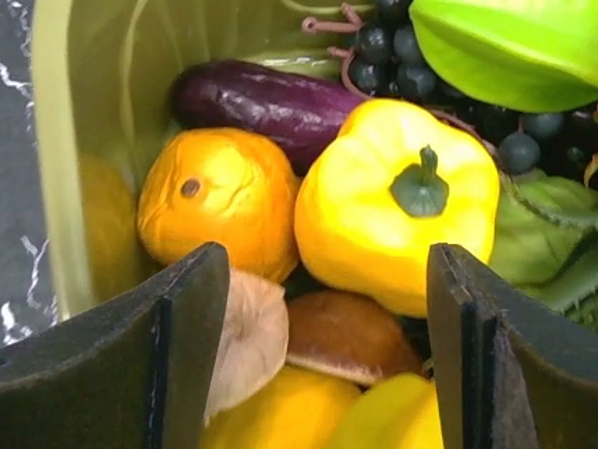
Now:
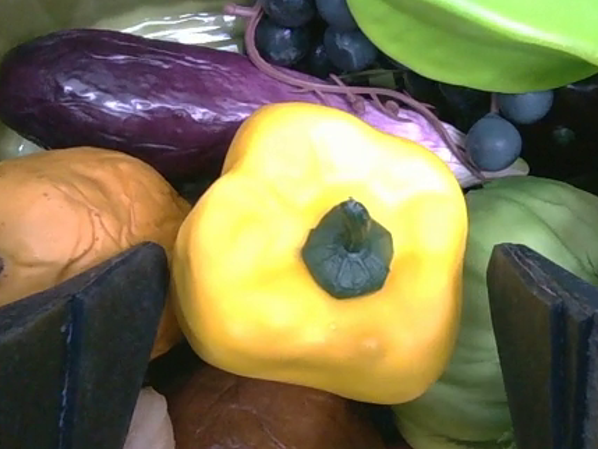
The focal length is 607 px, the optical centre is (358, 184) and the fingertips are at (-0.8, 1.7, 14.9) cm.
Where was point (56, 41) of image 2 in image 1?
[216, 64]
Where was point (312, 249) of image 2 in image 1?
[397, 186]
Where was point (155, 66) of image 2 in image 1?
[282, 84]
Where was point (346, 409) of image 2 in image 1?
[398, 326]
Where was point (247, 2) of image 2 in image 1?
[344, 47]
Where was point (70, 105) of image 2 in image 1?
[226, 105]
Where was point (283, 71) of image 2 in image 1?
[367, 94]
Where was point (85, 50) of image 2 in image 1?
[236, 71]
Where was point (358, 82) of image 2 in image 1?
[421, 105]
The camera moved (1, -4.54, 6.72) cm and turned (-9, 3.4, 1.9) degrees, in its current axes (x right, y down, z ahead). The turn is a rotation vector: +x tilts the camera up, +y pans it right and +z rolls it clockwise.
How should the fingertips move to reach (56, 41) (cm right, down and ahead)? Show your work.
Match in image 1: (216, 64)
Lens distortion: small
Corrected for the turn = (216, 64) rotated by (9, -3.4, -1.9) degrees = (164, -36)
Parallax in x = 164 - 56 = 108 px
Pixels from centre = 164 - 358 = -194 px
Depth = (focal length · move right - pixels from centre · move ahead) / parallax = (607 · 1 - (-194) · 6.72) / 108 = (607 - (-1303.68)) / 108 = 1910.68 / 108 = 17.7 cm
Right of the camera = (x - centre x) · depth / focal length = (56 - 358) · 17.7 / 607 = -8.8 cm
Down from the camera = (y - centre y) · depth / focal length = (41 - 184) · 17.7 / 607 = -4.2 cm
From the fingertips = (right, down, depth) - fingertips = (-8.8, -4.2, 17.7) - (-0.8, 1.7, 14.9) = (-8.0, -5.9, 2.8) cm
Would the fingertips close on that exact spot? no
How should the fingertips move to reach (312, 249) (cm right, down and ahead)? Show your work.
Match in image 1: (397, 186)
Lens distortion: small
Corrected for the turn = (397, 186) rotated by (9, -3.4, -1.9) degrees = (360, 89)
Parallax in y = 89 - 249 = -160 px
Pixels from centre = 89 - 184 = -95 px
Depth = (focal length · move down - pixels from centre · move ahead) / parallax = (607 · (-4.54) - (-95) · 6.72) / (-160) = (-2755.78 - (-638.4)) / (-160) = -2117.38 / (-160) = 13.2 cm
Right of the camera = (x - centre x) · depth / focal length = (312 - 358) · 13.2 / 607 = -1.0 cm
Down from the camera = (y - centre y) · depth / focal length = (249 - 184) · 13.2 / 607 = 1.4 cm
From the fingertips = (right, down, depth) - fingertips = (-1.0, 1.4, 13.2) - (-0.8, 1.7, 14.9) = (-0.2, -0.3, -1.7) cm
Would the fingertips close on that exact spot? maybe
